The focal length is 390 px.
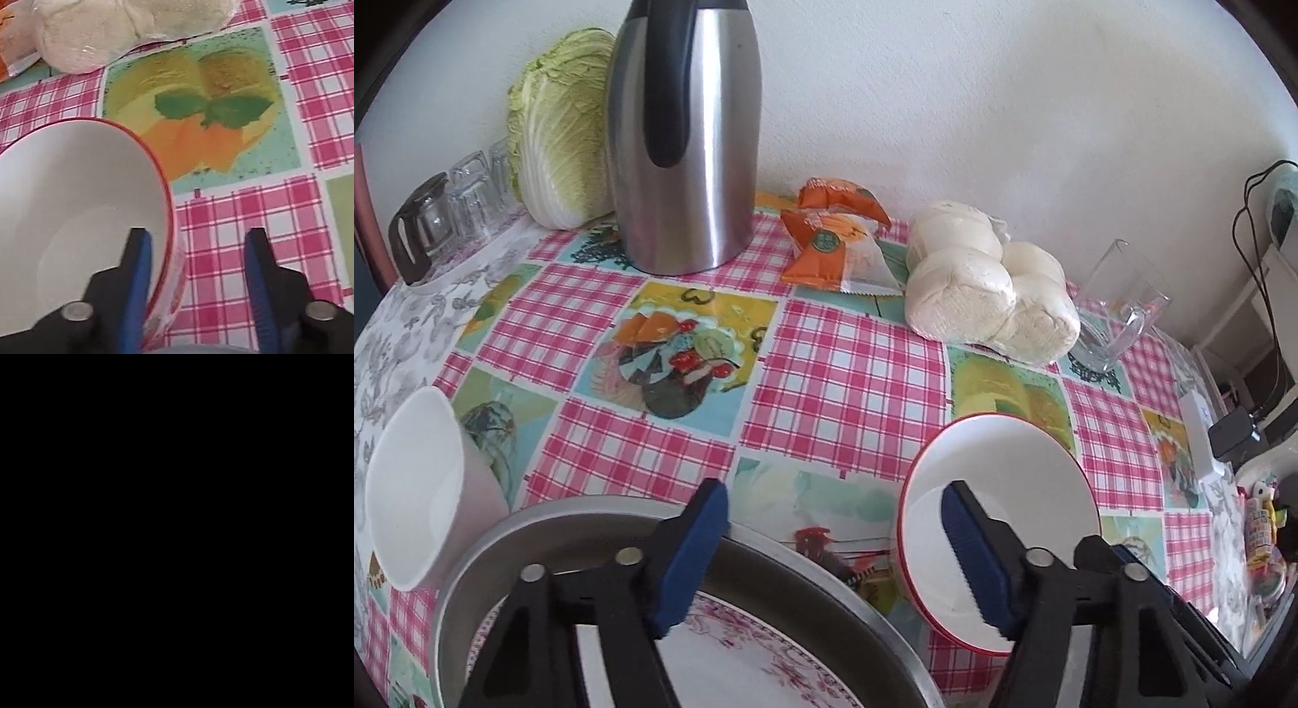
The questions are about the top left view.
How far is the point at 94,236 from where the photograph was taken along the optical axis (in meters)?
0.202

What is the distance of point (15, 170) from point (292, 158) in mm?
139

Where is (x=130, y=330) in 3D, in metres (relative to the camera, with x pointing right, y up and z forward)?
(-0.011, -0.035, 0.083)

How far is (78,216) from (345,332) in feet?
0.541

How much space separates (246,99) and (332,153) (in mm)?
59

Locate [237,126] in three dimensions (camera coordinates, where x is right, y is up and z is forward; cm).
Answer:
(3.4, 2.8, 21.0)

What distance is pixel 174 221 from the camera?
129 millimetres

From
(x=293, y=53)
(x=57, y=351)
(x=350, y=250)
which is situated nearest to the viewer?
(x=57, y=351)

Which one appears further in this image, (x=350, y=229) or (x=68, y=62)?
(x=68, y=62)

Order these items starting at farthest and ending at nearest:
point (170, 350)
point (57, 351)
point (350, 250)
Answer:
1. point (350, 250)
2. point (170, 350)
3. point (57, 351)

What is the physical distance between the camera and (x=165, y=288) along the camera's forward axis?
0.123 metres

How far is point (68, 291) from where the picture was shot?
0.193 m

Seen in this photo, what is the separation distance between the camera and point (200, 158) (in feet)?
0.686

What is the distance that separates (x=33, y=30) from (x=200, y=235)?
0.589 ft

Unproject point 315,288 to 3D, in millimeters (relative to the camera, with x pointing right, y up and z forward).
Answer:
(61, -51, 159)

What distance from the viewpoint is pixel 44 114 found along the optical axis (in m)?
0.265

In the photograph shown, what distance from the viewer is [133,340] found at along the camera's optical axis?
0.082 meters

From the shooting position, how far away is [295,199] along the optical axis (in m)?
0.182

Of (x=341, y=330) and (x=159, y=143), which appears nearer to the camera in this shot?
(x=341, y=330)

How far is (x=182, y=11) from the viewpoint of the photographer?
0.233m

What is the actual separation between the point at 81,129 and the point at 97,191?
0.131 feet

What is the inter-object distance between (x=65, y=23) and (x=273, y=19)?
5.59 inches

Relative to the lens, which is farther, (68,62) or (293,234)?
(68,62)
